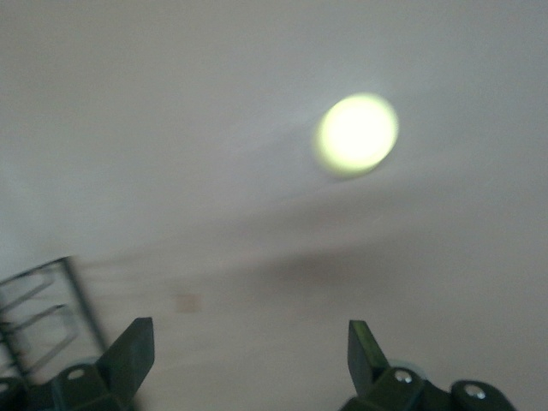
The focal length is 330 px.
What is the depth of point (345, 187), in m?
0.344
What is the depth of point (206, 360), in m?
0.392
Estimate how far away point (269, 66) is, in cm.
33.9
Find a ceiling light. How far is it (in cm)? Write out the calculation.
Pixel: (356, 135)
Endpoints: (329, 108), (381, 160)
Span in the image = √((381 - 329)² + (160 - 108)²) = 74 px
Physical span ≈ 5.8 cm
Distance from the camera = focal length × physical span / span in the image = 330 × 5.8 / 74 = 25.9 cm
